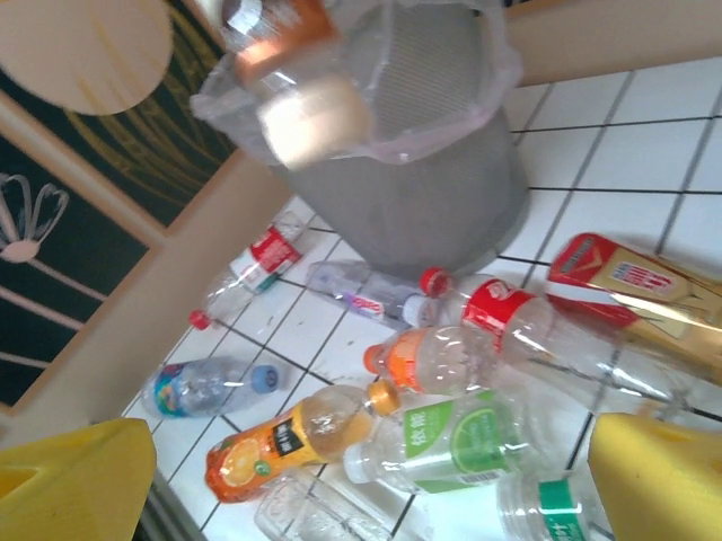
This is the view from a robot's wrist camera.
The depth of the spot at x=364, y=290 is 49.3 cm.
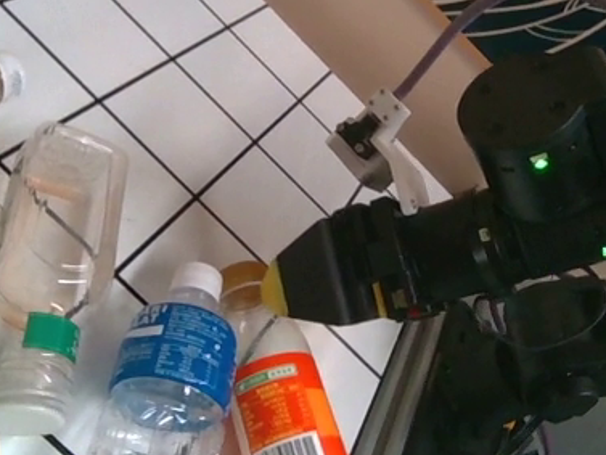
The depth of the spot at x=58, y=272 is 34.1 cm.
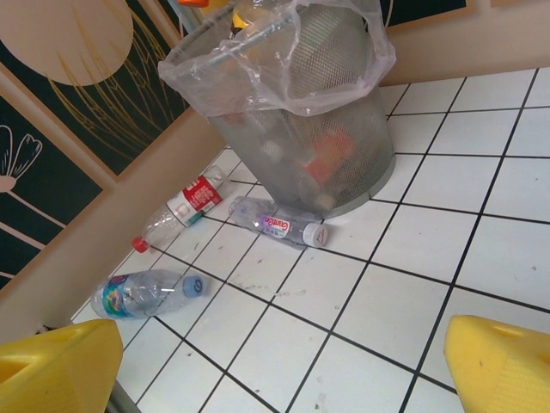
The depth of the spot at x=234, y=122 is 39.8 cm.
